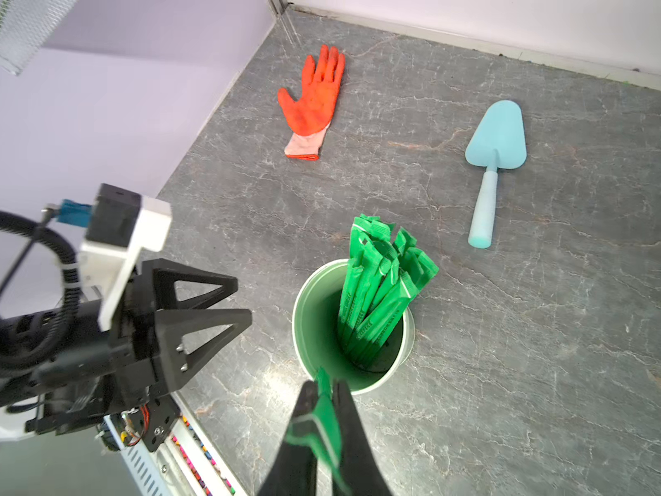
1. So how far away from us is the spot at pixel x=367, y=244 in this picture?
About 191 mm.
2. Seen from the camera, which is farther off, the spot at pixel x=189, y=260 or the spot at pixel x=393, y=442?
The spot at pixel x=189, y=260.
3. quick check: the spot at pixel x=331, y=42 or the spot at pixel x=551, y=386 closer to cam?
The spot at pixel x=551, y=386.
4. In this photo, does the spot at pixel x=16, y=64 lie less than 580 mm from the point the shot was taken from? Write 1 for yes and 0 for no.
1
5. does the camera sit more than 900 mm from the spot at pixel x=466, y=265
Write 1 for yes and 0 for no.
0
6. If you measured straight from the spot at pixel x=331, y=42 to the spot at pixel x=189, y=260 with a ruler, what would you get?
About 493 mm.
